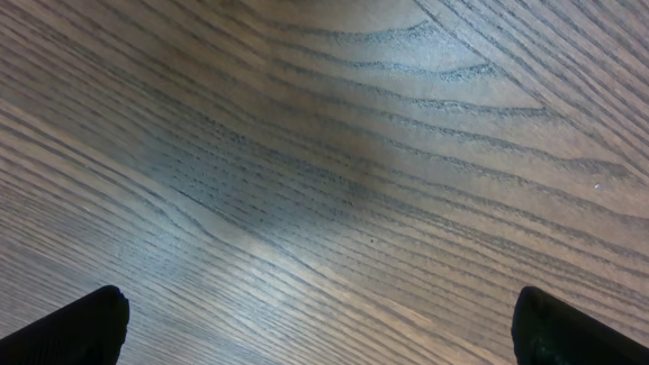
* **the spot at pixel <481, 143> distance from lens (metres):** 0.169
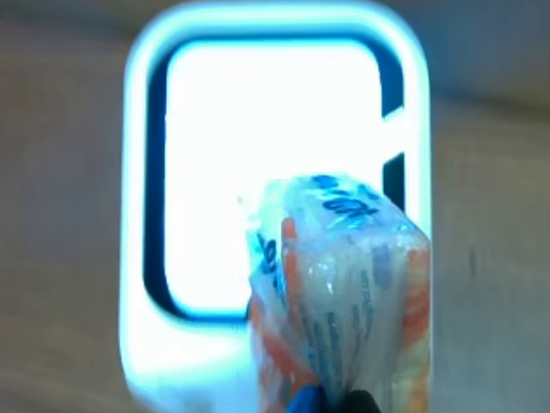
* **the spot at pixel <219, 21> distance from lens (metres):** 0.160
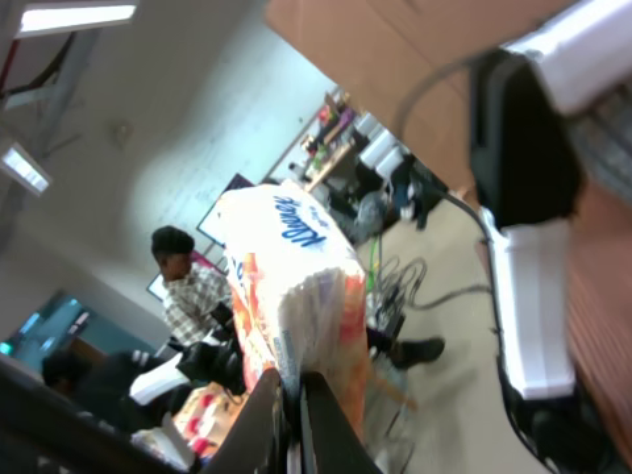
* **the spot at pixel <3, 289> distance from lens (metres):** 4.712
